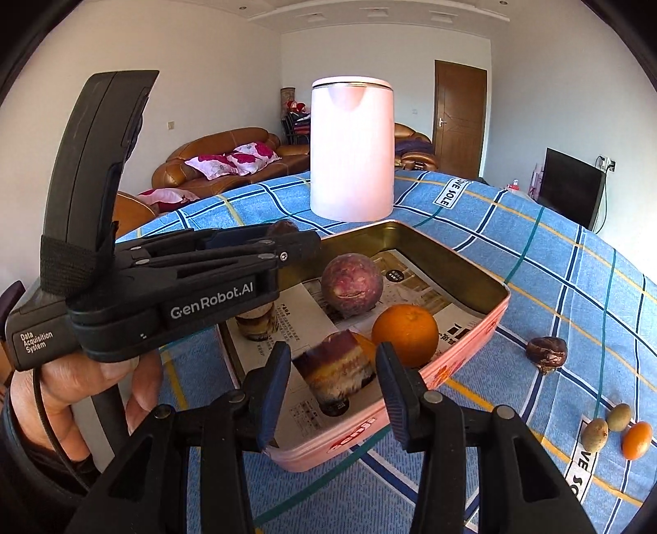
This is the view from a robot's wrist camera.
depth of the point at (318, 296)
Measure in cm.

22.8 centimeters

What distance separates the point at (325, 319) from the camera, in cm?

20.6 centimeters

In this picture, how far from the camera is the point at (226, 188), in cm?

178.3 centimeters

